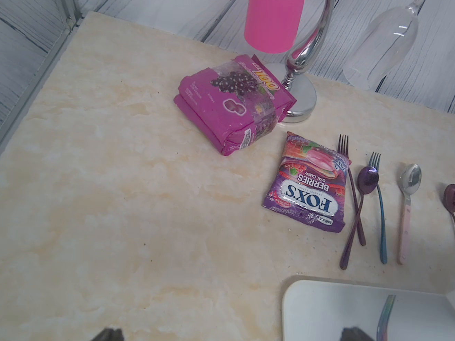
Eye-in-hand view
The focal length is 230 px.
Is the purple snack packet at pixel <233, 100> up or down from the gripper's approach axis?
up
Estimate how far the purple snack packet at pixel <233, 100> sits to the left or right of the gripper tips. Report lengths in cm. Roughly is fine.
right: 2
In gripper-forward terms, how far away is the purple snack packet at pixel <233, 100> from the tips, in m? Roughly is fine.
0.32
